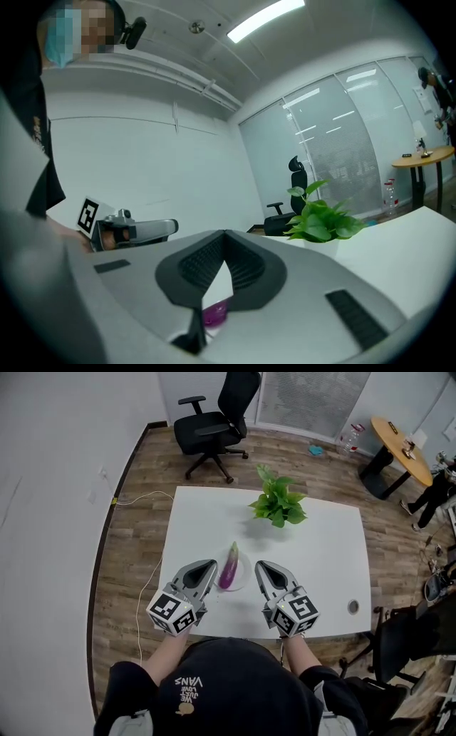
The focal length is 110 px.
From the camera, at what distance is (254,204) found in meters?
2.351

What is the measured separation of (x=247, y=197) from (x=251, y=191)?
0.175 meters

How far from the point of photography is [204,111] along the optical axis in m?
2.157

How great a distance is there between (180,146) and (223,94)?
142.8 centimetres

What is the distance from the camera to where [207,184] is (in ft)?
5.562

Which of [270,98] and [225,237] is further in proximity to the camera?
[270,98]

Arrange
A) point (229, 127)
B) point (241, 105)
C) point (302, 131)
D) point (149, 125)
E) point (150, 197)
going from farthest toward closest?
point (229, 127) > point (241, 105) > point (302, 131) > point (149, 125) > point (150, 197)

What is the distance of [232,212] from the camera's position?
74.27 inches

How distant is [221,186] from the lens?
1879 mm

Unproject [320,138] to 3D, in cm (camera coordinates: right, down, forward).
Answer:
(152.4, -67.9, 135.7)

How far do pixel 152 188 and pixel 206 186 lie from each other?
793mm

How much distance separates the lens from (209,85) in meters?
1.487

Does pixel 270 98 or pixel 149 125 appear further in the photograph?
pixel 270 98

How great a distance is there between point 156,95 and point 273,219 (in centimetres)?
259.9

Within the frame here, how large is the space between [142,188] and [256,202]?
2.088 metres

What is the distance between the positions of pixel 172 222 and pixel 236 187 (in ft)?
6.584

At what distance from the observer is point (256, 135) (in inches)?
85.30

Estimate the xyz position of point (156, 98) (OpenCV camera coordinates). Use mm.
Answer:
(-1223, -1449, 1395)

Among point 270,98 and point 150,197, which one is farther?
point 270,98

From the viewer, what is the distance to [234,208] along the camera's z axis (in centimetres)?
196.2

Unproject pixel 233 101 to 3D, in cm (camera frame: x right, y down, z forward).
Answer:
(13.8, -180.4, 213.9)

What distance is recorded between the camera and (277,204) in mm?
1450

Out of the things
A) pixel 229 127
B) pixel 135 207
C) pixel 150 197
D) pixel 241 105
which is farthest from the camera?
pixel 229 127
